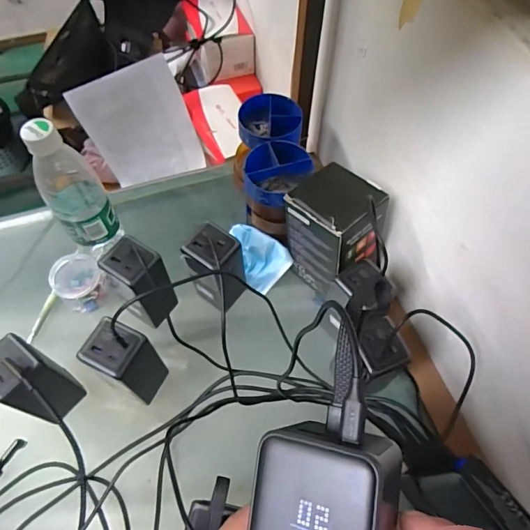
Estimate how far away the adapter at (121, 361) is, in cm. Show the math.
Opposite edges: (90, 334), (163, 381)
True size: about 9.4 cm
Size in pixels = sqrt((163 - 90)^2 + (381 - 334)^2) = 87 px
Focal length: about 430 px
Depth = focal length * true size / size in pixels = 430 * 9.4 / 87 = 46.5 cm
